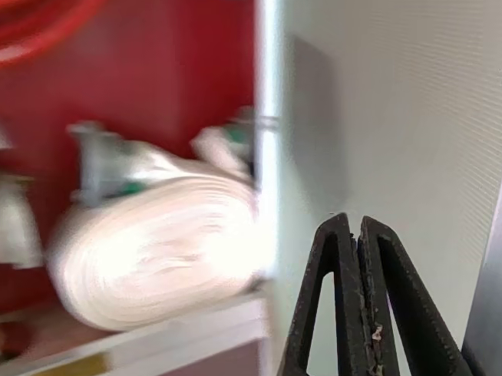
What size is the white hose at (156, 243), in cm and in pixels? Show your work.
True size ≈ 27.4 cm
Edge pixels: (52, 279), (254, 211)
Size in the image = √((254 - 52)² + (279 - 211)²) = 213 px
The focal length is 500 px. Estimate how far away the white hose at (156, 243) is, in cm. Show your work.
Depth = focal length · true size / size in the image = 500 · 27.4 / 213 = 64.3 cm
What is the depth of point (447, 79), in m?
0.369
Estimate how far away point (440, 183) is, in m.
0.399
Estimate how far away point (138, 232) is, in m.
0.640
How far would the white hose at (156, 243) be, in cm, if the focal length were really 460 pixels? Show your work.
Depth = focal length · true size / size in the image = 460 · 27.4 / 213 = 59.2 cm
